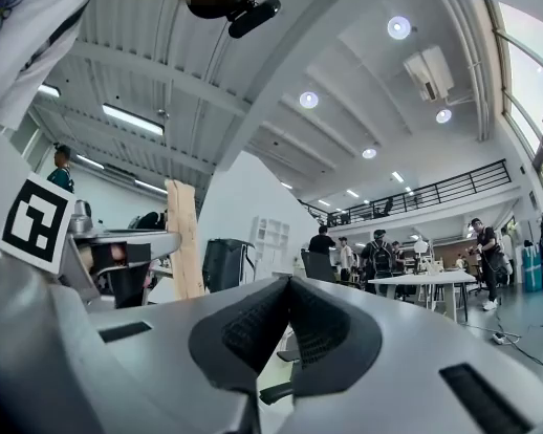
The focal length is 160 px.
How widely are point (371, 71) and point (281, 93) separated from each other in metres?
4.18

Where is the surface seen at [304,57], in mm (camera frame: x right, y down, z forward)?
(226, -1292, 901)

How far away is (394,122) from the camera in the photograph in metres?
4.24

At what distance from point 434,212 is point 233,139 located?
6.00 meters

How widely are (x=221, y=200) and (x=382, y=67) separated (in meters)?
5.53

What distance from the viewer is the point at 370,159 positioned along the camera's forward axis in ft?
19.81

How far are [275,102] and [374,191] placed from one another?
7.30 metres

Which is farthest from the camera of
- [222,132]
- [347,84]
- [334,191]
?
[334,191]

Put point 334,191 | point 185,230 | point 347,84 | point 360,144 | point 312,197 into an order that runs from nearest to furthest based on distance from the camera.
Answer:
point 185,230 → point 347,84 → point 360,144 → point 334,191 → point 312,197

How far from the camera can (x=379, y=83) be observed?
304.8 cm

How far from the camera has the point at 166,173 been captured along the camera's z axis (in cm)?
403.7

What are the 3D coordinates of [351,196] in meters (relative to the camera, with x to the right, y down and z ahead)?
(4.282, -1.056, 7.766)

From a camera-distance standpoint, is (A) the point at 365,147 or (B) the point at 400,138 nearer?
(B) the point at 400,138

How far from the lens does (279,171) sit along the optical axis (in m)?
8.27

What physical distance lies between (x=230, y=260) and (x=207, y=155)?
2092mm

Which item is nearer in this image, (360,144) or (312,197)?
(360,144)

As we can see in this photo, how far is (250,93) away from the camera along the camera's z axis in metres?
1.58

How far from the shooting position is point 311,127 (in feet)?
18.41

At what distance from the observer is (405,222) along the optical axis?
439.1cm

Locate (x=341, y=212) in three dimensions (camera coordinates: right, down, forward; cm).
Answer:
(346.7, -19.9, 743.3)

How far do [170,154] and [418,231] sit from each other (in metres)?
8.59

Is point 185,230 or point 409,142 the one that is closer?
point 185,230

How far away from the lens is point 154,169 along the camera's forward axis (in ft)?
12.70
